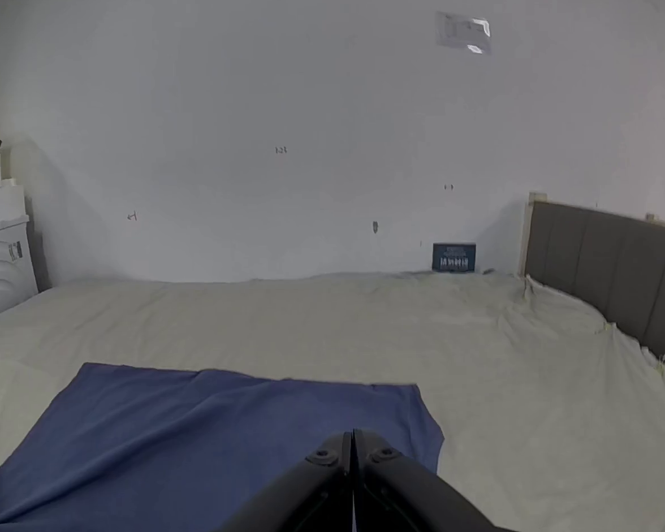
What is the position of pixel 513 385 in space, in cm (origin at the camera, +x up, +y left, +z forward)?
(-20.0, -30.8, 46.3)

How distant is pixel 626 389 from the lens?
1.232 feet

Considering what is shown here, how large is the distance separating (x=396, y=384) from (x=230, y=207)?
2.952 feet

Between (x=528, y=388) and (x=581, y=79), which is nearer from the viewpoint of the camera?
(x=528, y=388)

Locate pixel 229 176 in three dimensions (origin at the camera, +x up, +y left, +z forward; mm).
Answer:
(328, 375, 1116)

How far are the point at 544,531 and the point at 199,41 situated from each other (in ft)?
5.132

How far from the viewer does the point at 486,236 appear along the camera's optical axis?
1.153 meters

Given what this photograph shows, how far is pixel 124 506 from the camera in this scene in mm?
261

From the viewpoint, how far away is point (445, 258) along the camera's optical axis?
117.7 centimetres

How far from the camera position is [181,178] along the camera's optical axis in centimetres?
111.6

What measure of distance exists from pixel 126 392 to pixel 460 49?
142.7 centimetres

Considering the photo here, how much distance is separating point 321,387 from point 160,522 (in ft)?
1.002

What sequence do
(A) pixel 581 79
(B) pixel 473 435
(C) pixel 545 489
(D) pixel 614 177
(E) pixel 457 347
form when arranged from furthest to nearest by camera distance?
(D) pixel 614 177, (A) pixel 581 79, (E) pixel 457 347, (B) pixel 473 435, (C) pixel 545 489

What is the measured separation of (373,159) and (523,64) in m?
0.754

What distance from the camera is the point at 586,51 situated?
91.6cm

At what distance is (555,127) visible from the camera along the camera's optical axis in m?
1.029

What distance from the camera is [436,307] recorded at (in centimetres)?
80.4

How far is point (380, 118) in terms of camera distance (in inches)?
41.77

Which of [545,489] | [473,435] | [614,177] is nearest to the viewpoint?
[545,489]

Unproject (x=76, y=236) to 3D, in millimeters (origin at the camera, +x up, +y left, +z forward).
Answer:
(163, 1171, 1177)

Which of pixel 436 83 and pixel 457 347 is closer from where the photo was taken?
pixel 457 347

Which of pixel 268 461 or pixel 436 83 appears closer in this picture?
pixel 268 461

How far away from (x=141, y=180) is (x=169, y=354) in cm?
83.8
